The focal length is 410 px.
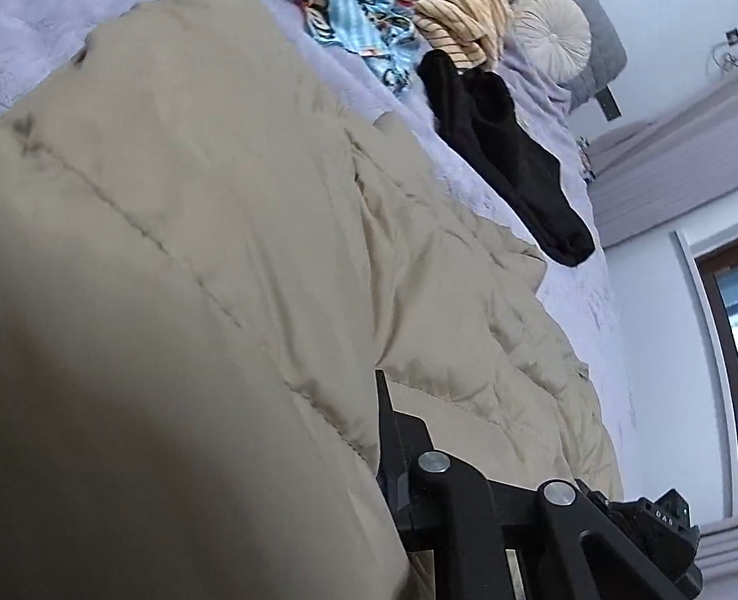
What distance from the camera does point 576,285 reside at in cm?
75.2

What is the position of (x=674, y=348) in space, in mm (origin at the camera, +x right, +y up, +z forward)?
(1199, -206, 1272)

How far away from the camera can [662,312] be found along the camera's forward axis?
1367mm

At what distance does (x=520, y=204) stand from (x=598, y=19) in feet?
4.241

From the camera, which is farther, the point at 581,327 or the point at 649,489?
the point at 649,489

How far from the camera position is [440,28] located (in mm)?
664

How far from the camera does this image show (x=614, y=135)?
1.733 metres

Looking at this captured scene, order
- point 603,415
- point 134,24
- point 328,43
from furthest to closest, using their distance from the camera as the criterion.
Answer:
point 603,415 > point 328,43 > point 134,24

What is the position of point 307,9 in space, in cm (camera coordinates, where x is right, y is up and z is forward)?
(-5.8, 30.0, 34.5)

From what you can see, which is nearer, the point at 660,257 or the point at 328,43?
the point at 328,43

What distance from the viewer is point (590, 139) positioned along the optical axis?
1.807 meters

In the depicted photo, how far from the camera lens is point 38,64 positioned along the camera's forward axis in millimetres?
148

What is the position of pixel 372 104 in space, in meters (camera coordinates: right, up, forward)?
(0.006, 0.187, 0.364)

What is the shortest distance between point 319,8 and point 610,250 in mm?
1721

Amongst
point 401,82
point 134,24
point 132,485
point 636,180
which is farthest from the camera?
point 636,180

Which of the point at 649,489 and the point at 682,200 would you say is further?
the point at 682,200

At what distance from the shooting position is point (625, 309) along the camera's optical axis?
1492 millimetres

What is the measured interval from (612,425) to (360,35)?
0.777m

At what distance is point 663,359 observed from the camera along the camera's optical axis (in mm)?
1292

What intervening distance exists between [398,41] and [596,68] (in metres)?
1.427

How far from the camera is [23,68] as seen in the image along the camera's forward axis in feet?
0.462

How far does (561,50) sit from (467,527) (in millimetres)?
1559

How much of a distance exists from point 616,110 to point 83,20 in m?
2.177
